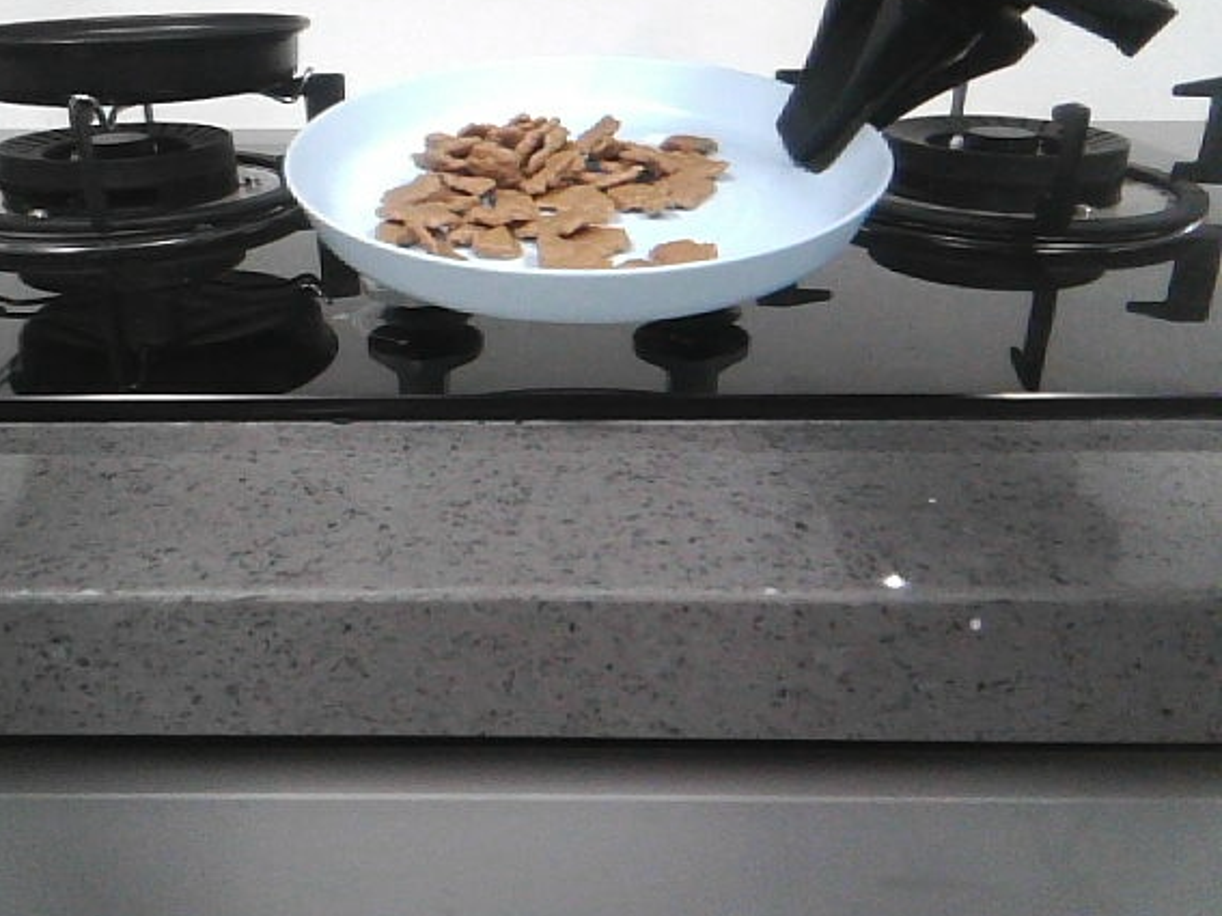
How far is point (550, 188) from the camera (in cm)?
32.8
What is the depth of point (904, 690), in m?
0.241
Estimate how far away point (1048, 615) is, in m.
0.232
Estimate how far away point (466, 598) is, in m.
0.234
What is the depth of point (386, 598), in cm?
23.4
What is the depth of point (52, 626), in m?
0.238
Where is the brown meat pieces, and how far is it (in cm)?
(548, 190), 32.8 cm
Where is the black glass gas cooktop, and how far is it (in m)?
(63, 268), 0.453 m
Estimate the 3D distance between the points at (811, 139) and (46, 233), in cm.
32.2
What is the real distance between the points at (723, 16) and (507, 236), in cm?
52.6
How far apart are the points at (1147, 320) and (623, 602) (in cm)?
76.0
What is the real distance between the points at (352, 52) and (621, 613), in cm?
63.7
